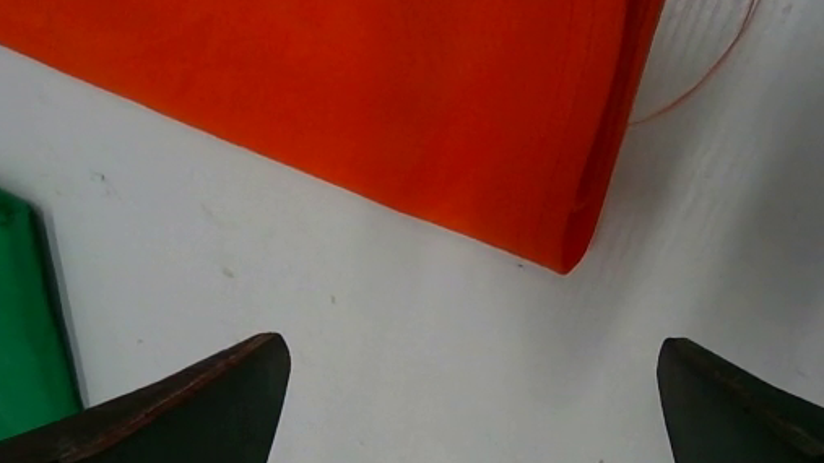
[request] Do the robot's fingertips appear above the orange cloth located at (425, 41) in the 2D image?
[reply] No.
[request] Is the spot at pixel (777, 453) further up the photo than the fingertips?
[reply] No.
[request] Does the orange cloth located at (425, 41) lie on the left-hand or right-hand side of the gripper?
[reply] It's left for the orange cloth located at (425, 41).
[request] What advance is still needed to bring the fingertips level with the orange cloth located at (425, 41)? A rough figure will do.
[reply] Still 10 cm.
